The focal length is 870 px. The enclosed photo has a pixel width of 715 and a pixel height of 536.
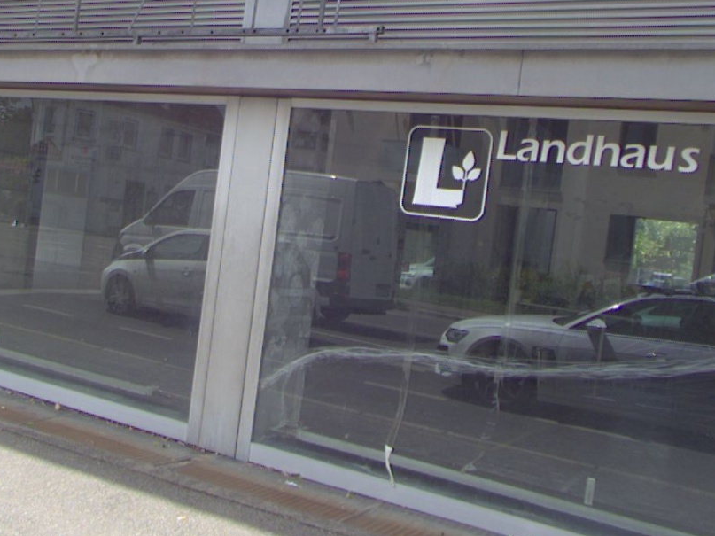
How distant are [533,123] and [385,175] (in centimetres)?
1332

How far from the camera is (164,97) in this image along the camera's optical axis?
5889 millimetres

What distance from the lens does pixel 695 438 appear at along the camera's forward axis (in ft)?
27.5

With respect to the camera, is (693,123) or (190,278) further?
(190,278)

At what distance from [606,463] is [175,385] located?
3357 mm

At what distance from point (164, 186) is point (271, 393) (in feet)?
23.8

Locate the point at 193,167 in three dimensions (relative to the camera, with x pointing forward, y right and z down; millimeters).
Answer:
(12246, -2341, -1372)

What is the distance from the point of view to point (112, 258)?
12460mm

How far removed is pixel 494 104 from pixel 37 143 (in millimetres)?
9524

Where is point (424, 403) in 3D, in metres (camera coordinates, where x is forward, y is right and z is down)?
(8.10, 0.59, 1.18)

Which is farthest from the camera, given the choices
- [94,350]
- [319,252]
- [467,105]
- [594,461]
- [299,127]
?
[94,350]

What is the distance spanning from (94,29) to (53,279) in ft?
32.7

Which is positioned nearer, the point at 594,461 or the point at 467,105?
the point at 467,105

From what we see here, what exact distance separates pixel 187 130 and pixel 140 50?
22.4 ft

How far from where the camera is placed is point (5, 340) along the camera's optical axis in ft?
26.4

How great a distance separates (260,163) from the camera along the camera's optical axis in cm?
562

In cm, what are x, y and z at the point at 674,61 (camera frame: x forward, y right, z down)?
(425, 145, -92)

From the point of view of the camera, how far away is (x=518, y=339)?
10.5 metres

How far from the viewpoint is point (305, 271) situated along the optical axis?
19.6 ft

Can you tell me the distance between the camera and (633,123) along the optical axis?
15.3 feet

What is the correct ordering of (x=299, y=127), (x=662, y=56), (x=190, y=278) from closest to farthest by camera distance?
(x=662, y=56), (x=299, y=127), (x=190, y=278)

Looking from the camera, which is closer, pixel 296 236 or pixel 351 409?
pixel 296 236

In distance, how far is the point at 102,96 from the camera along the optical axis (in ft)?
20.3
